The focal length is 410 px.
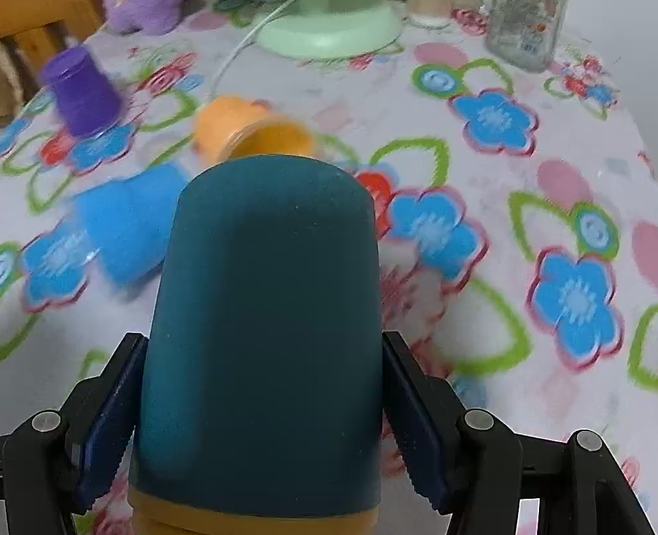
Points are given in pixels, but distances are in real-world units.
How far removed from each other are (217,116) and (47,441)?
226 mm

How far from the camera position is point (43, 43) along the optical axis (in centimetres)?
50.5

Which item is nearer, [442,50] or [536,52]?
[536,52]

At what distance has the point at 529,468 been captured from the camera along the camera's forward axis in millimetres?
72

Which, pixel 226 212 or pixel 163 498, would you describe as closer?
pixel 163 498

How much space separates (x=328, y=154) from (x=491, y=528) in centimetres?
27.8

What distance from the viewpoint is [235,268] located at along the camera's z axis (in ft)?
0.303

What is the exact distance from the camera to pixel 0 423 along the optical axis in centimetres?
19.3

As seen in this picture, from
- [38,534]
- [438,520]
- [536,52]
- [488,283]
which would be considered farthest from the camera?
[536,52]

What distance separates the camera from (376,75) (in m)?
0.349

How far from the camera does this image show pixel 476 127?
1.016 ft

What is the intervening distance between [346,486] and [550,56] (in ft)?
1.417

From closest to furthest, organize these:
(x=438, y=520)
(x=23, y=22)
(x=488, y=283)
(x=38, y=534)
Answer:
(x=38, y=534), (x=438, y=520), (x=488, y=283), (x=23, y=22)

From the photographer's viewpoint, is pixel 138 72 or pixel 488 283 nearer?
pixel 488 283

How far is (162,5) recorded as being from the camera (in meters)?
0.393

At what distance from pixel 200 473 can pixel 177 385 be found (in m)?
0.021

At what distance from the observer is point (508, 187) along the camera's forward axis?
27.8 cm

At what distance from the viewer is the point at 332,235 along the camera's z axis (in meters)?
0.100

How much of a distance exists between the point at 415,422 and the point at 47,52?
31.63 inches

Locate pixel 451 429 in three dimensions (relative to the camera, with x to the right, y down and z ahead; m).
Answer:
(0.027, 0.034, 0.077)

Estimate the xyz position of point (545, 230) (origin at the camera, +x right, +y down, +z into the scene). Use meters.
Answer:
(0.155, -0.023, 0.258)

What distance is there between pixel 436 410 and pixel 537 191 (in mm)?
250

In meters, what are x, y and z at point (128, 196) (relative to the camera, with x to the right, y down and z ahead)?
(-0.113, -0.040, 0.207)
